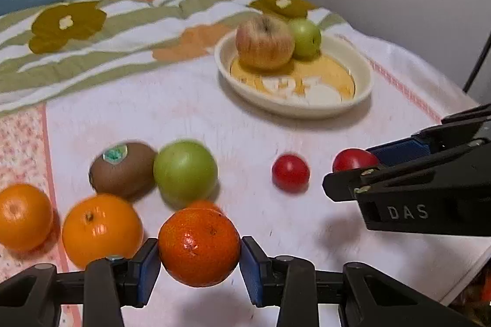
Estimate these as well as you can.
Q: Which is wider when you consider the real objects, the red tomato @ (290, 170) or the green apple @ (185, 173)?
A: The green apple
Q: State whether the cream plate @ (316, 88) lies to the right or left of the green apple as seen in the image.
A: Right
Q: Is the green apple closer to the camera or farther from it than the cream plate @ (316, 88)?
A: Closer
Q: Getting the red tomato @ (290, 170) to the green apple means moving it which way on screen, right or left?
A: Left
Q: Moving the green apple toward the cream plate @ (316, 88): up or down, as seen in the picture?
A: Up
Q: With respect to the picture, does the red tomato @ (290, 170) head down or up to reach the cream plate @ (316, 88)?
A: Up
